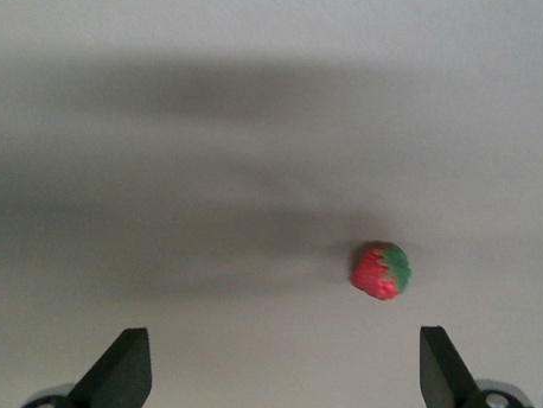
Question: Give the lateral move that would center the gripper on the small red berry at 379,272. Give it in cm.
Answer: right: 5 cm

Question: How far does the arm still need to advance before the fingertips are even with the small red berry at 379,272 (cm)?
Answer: 10 cm

